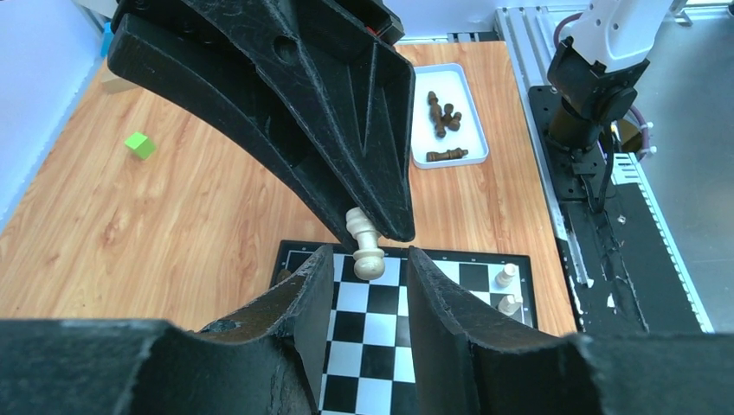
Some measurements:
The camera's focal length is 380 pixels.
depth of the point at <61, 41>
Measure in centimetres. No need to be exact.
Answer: The point at <61, 41> lies at roughly 61 centimetres from the camera.
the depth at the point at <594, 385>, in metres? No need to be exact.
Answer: The point at <594, 385> is at a depth of 0.03 metres.
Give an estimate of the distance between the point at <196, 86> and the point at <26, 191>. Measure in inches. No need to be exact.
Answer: The point at <196, 86> and the point at <26, 191> are 22 inches apart.
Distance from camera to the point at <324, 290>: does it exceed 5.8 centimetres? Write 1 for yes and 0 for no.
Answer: 1
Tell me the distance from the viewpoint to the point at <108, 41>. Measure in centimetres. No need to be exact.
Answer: From the viewpoint of this photo, the point at <108, 41> is 68 centimetres away.
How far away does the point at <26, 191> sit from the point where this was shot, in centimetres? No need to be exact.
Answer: Looking through the camera, the point at <26, 191> is about 52 centimetres away.
